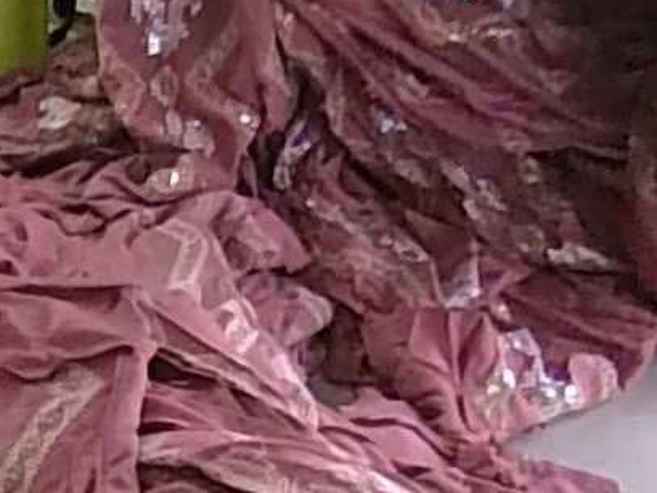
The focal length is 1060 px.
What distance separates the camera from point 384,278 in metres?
1.10

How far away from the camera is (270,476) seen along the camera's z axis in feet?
1.69

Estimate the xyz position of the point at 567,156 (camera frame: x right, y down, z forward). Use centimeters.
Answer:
(24.0, -9.5, 123.1)

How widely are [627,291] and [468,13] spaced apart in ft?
1.09

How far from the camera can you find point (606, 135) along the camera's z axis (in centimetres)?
122.6

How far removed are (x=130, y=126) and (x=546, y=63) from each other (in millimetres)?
429

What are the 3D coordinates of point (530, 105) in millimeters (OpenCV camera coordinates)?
(197, -146, 1190)

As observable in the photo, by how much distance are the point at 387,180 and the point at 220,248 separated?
251mm

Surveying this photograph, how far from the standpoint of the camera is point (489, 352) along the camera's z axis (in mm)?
1023

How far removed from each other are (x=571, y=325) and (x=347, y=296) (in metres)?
0.23

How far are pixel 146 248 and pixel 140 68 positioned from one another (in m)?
0.24

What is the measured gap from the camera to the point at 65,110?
1.15 m

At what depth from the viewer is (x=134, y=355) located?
23.29 inches

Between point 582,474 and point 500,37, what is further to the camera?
point 500,37

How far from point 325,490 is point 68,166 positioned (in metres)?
0.70

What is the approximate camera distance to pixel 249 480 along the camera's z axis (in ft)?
1.69

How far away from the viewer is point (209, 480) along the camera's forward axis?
0.52 metres

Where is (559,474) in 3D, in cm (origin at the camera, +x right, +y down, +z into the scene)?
(19.4, 20.3, 102.3)

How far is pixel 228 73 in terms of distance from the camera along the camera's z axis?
1092 mm
